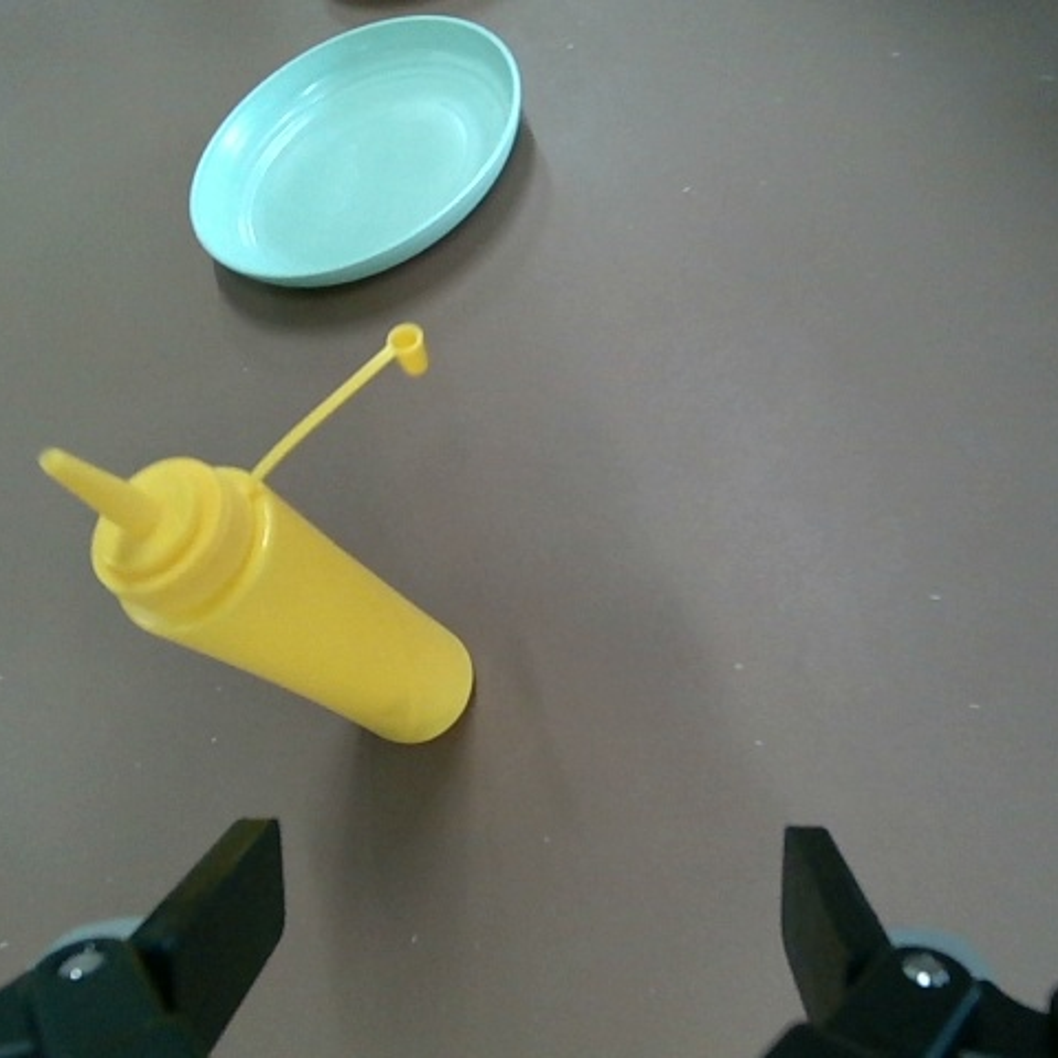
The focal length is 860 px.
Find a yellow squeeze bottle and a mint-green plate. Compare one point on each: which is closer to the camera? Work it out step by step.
Yellow squeeze bottle: at (210, 563), depth ≈ 20.2 cm
Mint-green plate: at (353, 159), depth ≈ 48.8 cm
Compare the depths: 20.2 < 48.8
Answer: yellow squeeze bottle
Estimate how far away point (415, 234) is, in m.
0.417
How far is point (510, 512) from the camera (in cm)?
36.1
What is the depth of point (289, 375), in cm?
43.2
